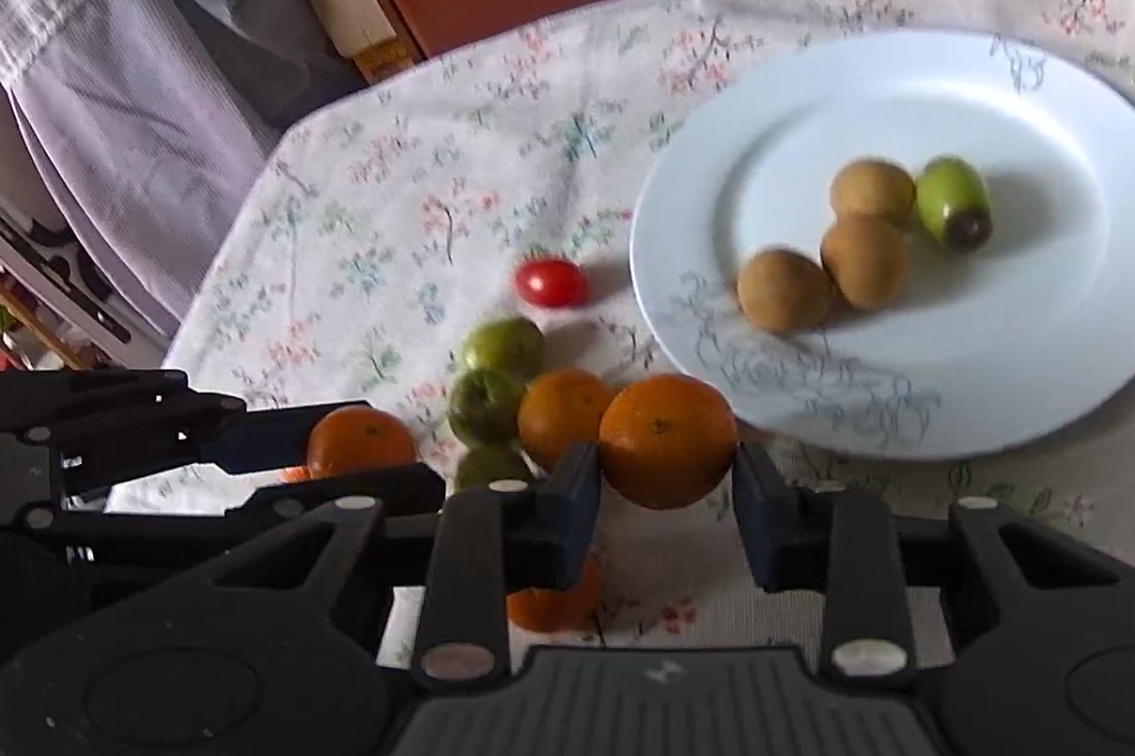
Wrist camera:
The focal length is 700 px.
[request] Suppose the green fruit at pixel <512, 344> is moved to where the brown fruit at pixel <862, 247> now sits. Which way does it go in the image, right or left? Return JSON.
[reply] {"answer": "right"}
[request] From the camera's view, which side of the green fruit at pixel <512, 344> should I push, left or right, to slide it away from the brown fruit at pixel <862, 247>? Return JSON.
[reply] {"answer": "right"}
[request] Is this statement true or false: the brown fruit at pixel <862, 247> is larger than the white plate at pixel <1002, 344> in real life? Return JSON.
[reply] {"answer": "false"}
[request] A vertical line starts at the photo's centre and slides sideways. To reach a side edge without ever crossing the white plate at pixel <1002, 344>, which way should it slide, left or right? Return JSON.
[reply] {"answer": "left"}
